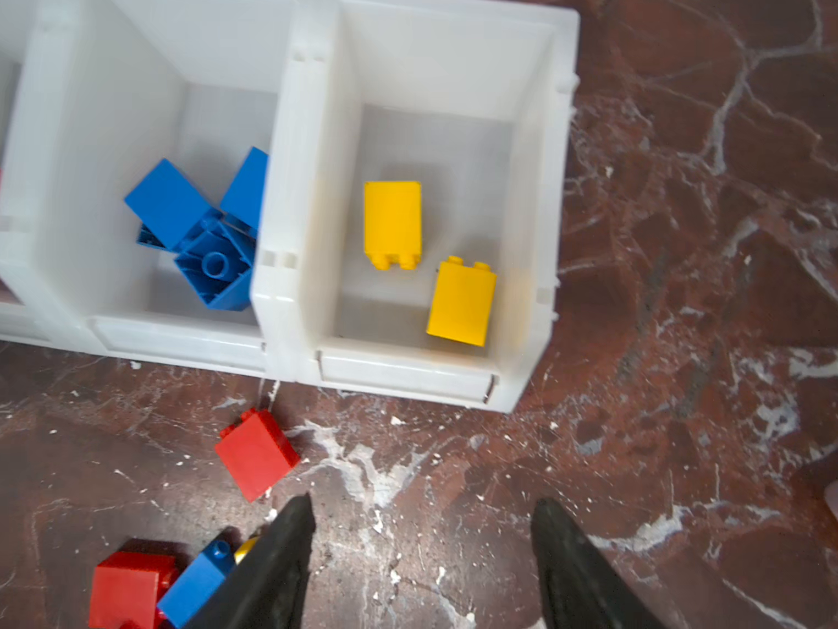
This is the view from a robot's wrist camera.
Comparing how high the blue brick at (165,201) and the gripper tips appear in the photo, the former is higher.
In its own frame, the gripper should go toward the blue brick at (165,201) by 13.6 centimetres to the left and 4.1 centimetres up.
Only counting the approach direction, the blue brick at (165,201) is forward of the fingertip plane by 14.5 centimetres.
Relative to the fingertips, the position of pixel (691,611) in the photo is lower.
